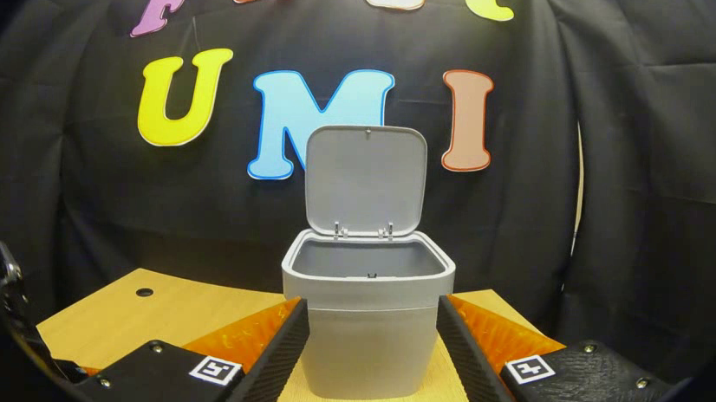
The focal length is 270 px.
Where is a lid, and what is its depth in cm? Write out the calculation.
Pixel: (365, 159)
Opposite edges: (305, 179), (423, 182)
Span in the image = √((423 - 305)² + (182 - 179)²) = 118 px
Real span ≈ 19.0 cm
Distance from the camera = focal length × real span / span in the image = 270 × 19.0 / 118 = 43.5 cm
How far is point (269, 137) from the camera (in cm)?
60.1
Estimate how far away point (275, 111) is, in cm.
59.6
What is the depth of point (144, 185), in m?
0.570
